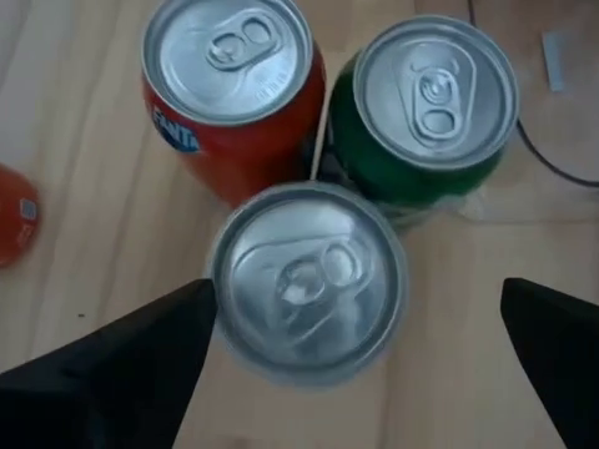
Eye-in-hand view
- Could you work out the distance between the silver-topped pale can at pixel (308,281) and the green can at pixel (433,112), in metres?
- That's roughly 0.064 m.
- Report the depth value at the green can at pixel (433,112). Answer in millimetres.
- The camera is 123 mm from the green can at pixel (433,112).
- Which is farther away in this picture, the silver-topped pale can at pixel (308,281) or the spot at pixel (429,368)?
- The farther one is the spot at pixel (429,368).
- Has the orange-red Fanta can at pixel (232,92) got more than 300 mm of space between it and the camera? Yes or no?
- no
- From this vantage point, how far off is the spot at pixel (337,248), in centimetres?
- Its depth is about 11.8 cm.
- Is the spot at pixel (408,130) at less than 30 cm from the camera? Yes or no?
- yes
